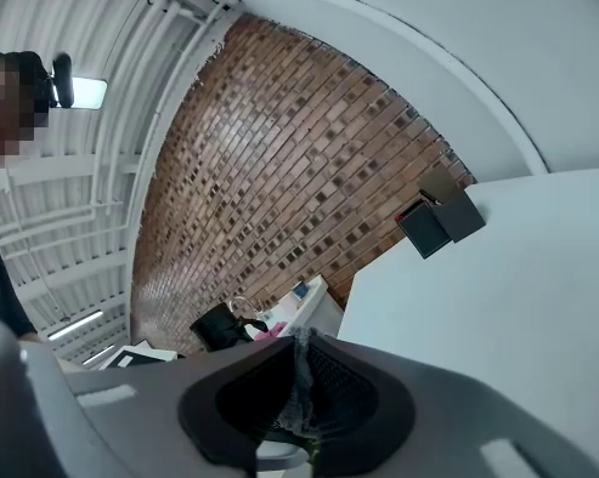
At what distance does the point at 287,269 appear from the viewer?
39.71 inches

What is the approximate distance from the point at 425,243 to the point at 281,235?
0.71 meters

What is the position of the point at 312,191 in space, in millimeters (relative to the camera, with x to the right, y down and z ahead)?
(62, -227, 850)

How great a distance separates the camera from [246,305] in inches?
47.83

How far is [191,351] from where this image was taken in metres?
1.89

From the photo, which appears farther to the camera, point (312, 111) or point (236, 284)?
point (236, 284)

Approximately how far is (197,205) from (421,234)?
131.6 cm

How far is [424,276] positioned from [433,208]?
0.494 ft

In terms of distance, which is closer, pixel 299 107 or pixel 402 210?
pixel 402 210

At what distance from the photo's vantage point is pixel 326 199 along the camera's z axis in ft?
2.74

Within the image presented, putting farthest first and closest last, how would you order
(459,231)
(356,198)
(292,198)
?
(292,198) → (356,198) → (459,231)

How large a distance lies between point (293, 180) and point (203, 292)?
1.19 m

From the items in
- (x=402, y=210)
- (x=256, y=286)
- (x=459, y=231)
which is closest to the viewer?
(x=459, y=231)

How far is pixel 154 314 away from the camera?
7.073 ft

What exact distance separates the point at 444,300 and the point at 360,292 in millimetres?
314

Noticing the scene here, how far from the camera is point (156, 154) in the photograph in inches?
52.22

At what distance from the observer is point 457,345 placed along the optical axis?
0.501 ft

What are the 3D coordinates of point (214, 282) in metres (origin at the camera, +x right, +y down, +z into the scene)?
(-0.648, 0.323, 1.302)

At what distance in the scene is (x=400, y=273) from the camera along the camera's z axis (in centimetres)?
43.8

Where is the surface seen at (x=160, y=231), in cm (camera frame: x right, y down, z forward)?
(-130.9, -8.6, 150.8)

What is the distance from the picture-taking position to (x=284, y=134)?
0.84m

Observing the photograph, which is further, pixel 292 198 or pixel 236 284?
pixel 236 284

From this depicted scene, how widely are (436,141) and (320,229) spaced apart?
0.64 meters
